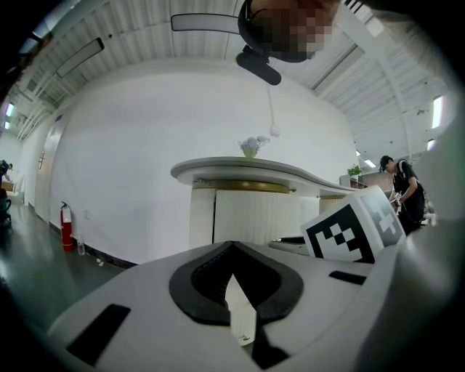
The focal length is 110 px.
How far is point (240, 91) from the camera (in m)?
0.95
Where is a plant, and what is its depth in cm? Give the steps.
Location: (249, 146)
Opposite edges: (243, 151), (269, 140)
Size in the image = sqrt((269 - 243)^2 + (151 - 140)^2) = 28 px
Real size ≈ 17.1 cm
Distance from the camera = focal length * real size / size in the image = 110 * 17.1 / 28 = 67.2 cm
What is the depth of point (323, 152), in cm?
107.5
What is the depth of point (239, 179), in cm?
25.4
